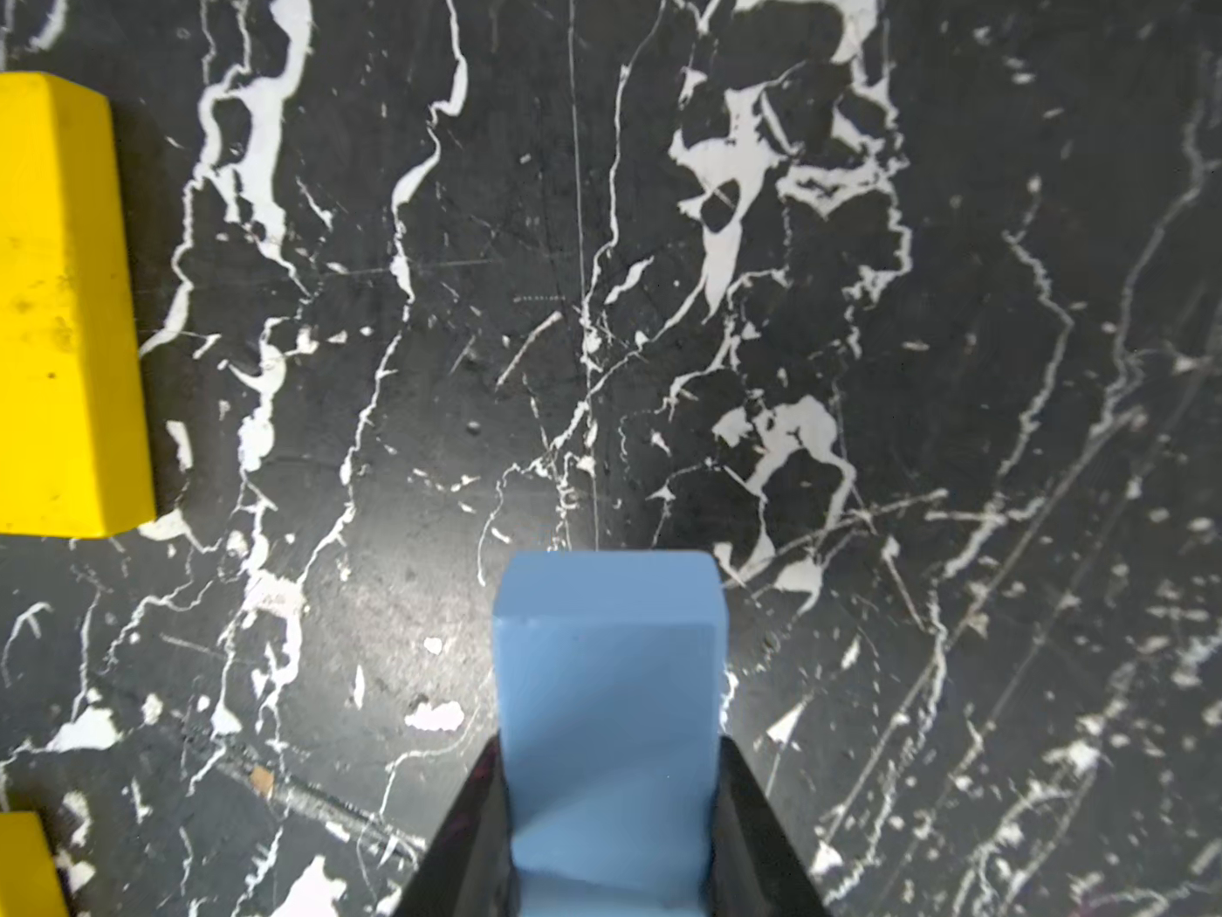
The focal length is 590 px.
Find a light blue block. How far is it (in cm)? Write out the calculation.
Pixel: (609, 627)
Edge pixels: (502, 750), (717, 750)
Apparent span = 717 − 502 = 215 px
Real span ≈ 2.8 cm
Depth = focal length × real span ÷ apparent span = 590 × 2.8 ÷ 215 = 7.7 cm
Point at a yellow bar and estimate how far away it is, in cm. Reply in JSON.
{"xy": [16, 128], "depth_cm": 11.6}
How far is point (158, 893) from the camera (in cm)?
16.0
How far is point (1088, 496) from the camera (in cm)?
11.7
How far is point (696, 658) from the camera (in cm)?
7.1
